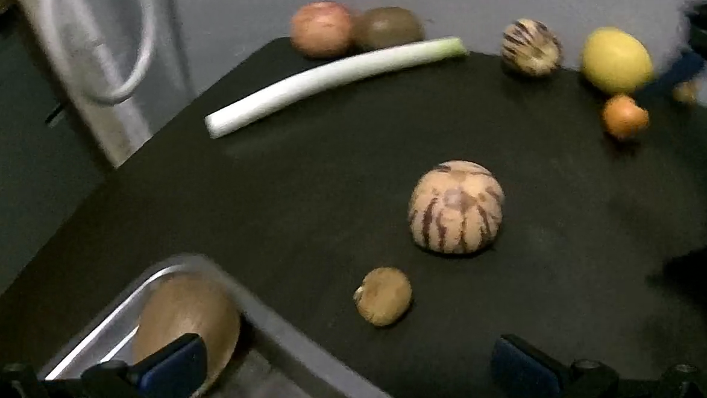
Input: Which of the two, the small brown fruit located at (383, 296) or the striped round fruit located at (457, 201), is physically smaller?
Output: the small brown fruit
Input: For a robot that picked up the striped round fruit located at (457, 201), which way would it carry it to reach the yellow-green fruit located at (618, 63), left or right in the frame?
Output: right
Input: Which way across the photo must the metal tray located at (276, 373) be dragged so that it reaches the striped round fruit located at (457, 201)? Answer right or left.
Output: right
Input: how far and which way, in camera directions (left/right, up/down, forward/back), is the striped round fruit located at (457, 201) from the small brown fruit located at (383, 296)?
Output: 3.8 centimeters to the right, then 4.7 centimeters up, then 0.7 centimeters forward
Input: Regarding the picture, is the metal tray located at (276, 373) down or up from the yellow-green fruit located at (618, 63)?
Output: down
